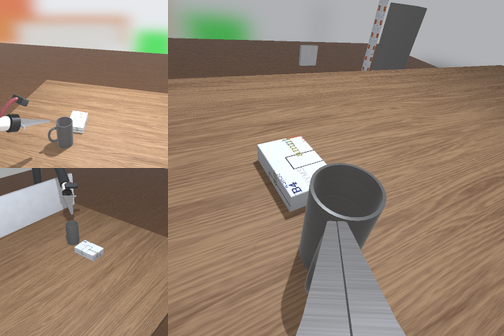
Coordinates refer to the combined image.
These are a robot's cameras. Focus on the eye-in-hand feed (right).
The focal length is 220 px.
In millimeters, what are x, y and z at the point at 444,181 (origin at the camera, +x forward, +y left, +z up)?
(409, -193, -24)

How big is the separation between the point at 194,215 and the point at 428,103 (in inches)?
26.86

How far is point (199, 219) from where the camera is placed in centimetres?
25.3

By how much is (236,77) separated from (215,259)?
54.0 cm

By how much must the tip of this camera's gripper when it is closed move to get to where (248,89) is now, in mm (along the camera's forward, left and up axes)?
(420, 233, 242)

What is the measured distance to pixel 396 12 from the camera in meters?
2.027

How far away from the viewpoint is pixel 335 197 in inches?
9.56

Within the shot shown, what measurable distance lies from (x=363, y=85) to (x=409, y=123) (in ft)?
0.803

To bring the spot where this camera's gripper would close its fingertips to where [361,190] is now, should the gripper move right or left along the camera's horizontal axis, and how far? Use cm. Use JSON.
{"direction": "right", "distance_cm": 2.6}

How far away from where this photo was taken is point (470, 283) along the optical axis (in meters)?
0.269

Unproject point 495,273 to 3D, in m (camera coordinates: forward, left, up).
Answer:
(0.287, -0.195, -0.130)

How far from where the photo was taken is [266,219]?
0.894 ft

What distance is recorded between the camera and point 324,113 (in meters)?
0.523

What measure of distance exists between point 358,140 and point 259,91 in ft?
0.983

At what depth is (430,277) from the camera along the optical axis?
0.264m

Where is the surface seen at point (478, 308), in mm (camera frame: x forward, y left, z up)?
(250, -153, -152)

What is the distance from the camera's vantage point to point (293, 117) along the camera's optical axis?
1.584 feet

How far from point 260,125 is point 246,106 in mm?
91

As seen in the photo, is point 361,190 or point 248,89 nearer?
point 361,190

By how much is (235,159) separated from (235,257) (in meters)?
0.171

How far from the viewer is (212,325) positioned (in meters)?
0.182
